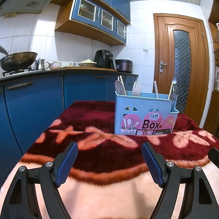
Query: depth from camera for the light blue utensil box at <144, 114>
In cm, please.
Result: The light blue utensil box at <144, 114> sits about 25.0 centimetres away.
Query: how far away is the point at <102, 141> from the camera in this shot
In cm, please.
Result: Roughly 23.4 centimetres from the viewpoint.
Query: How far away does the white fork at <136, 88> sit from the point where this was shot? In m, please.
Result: That's 0.290 metres.
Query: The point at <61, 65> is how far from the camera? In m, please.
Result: 0.785 metres or so.
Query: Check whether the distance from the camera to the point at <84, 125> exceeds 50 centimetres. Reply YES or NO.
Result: NO
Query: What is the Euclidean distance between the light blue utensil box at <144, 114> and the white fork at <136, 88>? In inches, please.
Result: approx 3.3 inches
